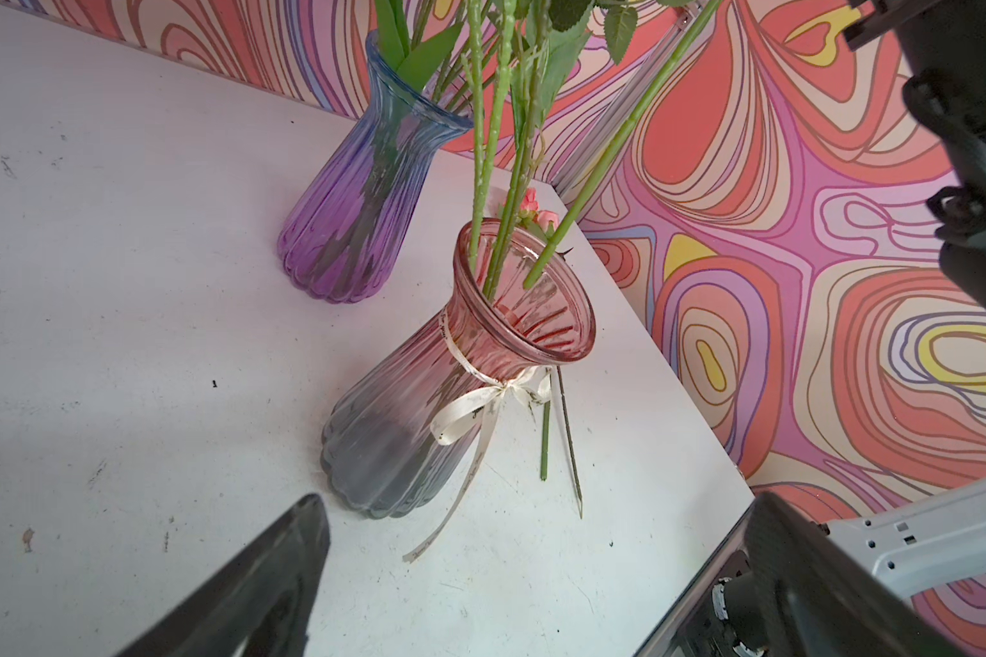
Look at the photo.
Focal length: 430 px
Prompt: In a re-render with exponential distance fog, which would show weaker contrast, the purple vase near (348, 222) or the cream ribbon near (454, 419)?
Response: the purple vase

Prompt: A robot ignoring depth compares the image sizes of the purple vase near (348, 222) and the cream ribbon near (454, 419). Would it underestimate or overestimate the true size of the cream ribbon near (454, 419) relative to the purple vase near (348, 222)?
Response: overestimate

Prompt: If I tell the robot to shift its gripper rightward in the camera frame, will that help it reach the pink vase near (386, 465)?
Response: no

